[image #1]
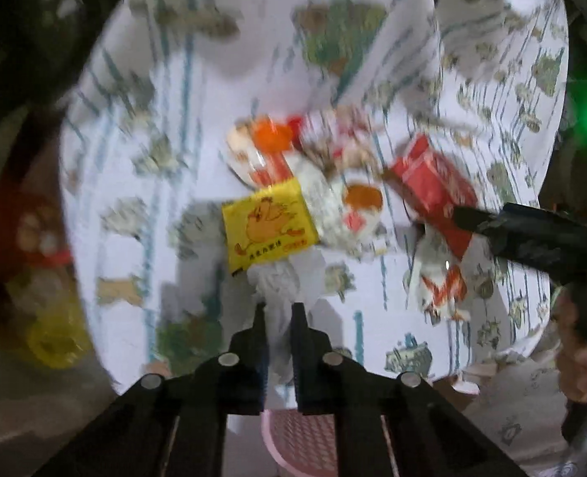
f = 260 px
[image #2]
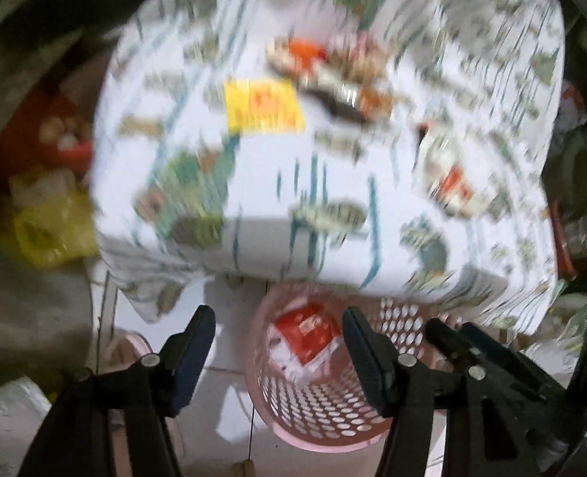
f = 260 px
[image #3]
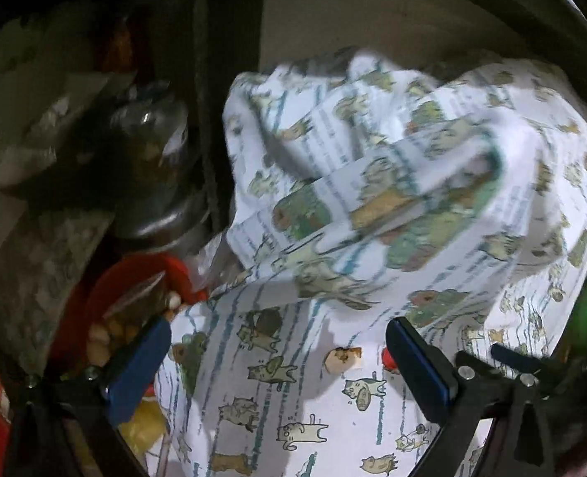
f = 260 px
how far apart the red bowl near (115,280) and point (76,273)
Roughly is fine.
106 mm

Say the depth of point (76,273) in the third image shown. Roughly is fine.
265 mm

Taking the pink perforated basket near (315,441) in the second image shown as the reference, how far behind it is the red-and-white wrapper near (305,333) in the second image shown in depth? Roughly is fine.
198 mm

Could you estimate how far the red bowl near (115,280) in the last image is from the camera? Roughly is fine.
369 mm

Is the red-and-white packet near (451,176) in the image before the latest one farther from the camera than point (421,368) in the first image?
yep

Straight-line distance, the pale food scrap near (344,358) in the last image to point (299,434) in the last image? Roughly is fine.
96 mm

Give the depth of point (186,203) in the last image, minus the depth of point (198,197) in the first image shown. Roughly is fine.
215 mm

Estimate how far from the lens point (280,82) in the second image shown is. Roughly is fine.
198 mm

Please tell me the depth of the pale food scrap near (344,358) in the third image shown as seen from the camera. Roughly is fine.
251 mm

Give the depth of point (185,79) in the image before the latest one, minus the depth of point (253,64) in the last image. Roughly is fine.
-261 mm

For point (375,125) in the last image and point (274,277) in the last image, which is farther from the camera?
point (375,125) in the last image

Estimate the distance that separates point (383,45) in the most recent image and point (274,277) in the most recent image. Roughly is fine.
545 mm

